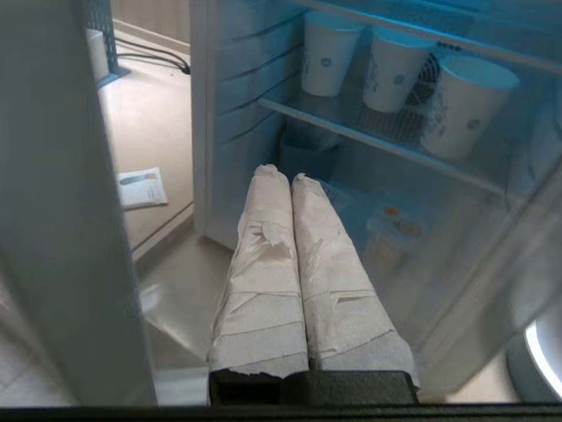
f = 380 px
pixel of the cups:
394,67
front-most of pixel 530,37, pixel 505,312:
Pixel 505,312
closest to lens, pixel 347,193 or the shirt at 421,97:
No shirt in view
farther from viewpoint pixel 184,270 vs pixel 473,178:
Pixel 184,270
